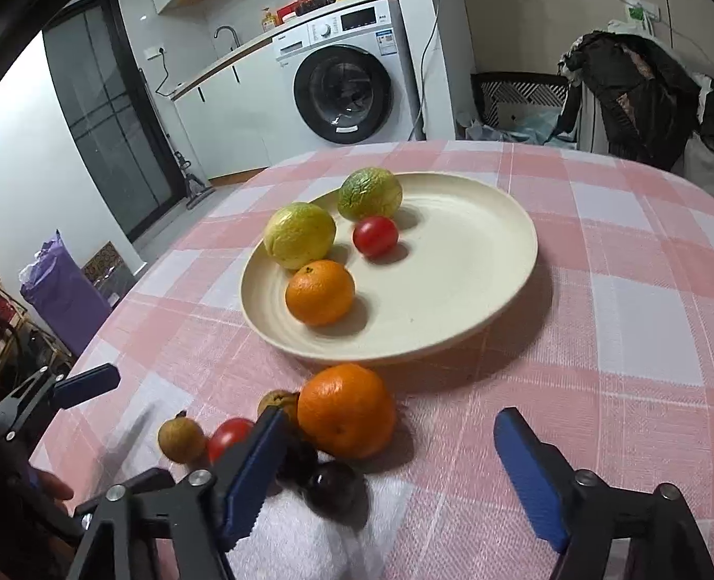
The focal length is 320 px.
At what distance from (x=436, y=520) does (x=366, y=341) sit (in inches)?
4.20

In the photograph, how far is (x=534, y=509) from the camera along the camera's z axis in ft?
0.201

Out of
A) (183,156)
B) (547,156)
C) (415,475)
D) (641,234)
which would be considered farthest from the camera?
(183,156)

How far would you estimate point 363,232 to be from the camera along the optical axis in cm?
23.1

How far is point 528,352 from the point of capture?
15.3 centimetres

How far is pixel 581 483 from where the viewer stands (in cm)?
5.5

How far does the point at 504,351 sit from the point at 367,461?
0.302ft

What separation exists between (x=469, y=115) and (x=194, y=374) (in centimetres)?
210.1

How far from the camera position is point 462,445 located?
12.8 centimetres

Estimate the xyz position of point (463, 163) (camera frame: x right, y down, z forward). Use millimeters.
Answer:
(124, -157, 354)

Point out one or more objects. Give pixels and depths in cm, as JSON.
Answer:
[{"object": "cream plate", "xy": [455, 262], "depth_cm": 21.5}, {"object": "small tomato", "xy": [375, 236], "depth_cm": 22.8}, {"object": "green fruit", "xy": [369, 193], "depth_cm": 24.7}, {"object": "loose orange", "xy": [347, 412], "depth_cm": 12.1}, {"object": "yellow fruit", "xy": [300, 234], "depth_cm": 22.7}]

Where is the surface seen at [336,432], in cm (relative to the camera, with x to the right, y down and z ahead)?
(-0.9, 5.7, 12.1)

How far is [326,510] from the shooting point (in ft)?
0.358

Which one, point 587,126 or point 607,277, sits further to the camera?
point 587,126

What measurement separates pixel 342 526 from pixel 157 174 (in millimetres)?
3166

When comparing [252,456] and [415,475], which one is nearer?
[252,456]

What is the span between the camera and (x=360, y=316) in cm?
20.2

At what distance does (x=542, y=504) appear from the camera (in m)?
0.058
